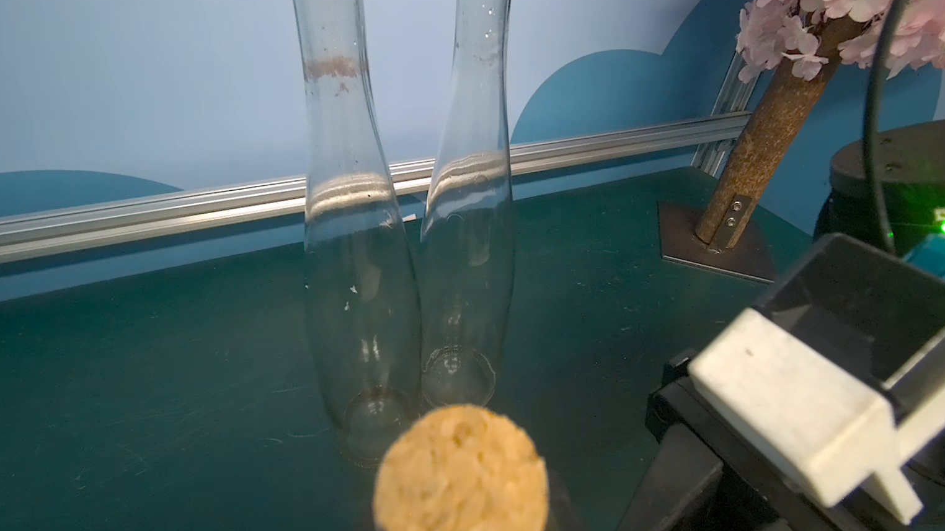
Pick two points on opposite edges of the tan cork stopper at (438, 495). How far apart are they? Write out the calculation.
Actual size ~ 3.0 cm
Edge pixels: (374, 495), (547, 495)
Size in the image = 547 - 374 = 173 px
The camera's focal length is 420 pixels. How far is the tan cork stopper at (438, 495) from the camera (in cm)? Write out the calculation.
Distance = focal length * actual size / size in the image = 420 * 3.0 / 173 = 7.3 cm
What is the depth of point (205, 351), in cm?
38.7
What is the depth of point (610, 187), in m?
0.67
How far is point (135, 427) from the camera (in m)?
0.33
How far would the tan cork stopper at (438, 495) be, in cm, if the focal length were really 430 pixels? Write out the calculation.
Distance = focal length * actual size / size in the image = 430 * 3.0 / 173 = 7.5 cm
